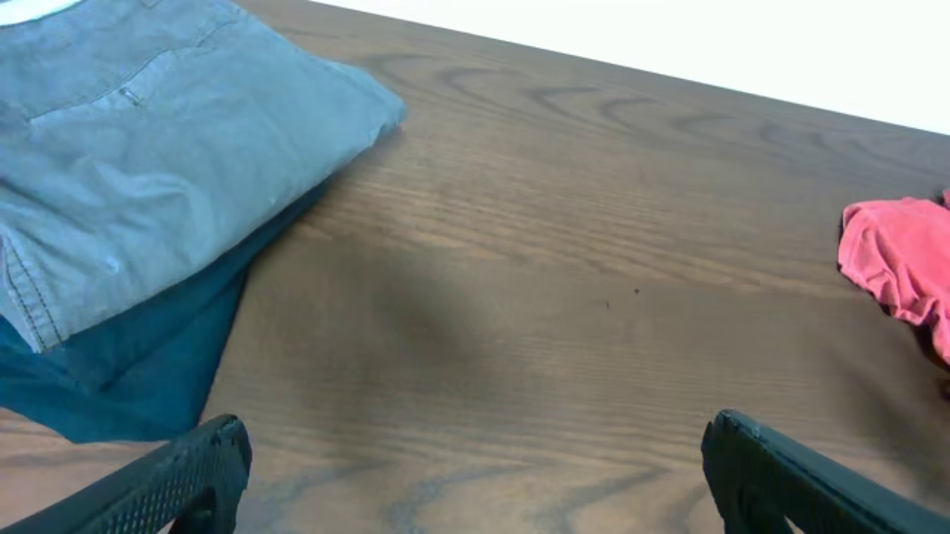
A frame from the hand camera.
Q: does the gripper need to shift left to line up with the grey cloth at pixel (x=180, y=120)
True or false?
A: True.
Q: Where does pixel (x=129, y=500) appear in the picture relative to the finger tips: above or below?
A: Below.
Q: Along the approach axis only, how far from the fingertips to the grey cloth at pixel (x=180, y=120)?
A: 25 cm.
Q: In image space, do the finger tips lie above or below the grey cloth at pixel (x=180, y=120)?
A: Below.
